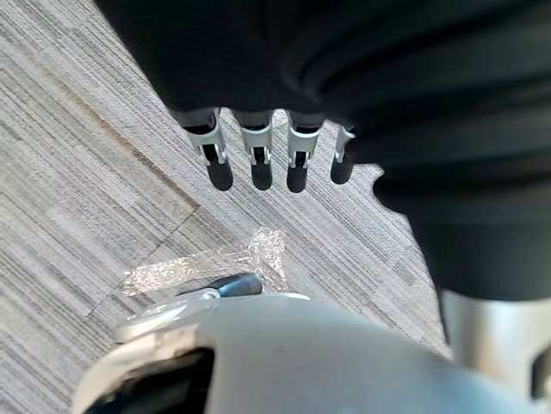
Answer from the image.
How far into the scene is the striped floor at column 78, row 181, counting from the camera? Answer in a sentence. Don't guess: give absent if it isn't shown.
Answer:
From the viewpoint of this photo, the striped floor at column 78, row 181 is 49.3cm away.
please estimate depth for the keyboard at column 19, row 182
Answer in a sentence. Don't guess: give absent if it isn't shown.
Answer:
absent
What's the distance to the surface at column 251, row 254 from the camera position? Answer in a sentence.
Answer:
The surface at column 251, row 254 lies at roughly 53.5cm from the camera.
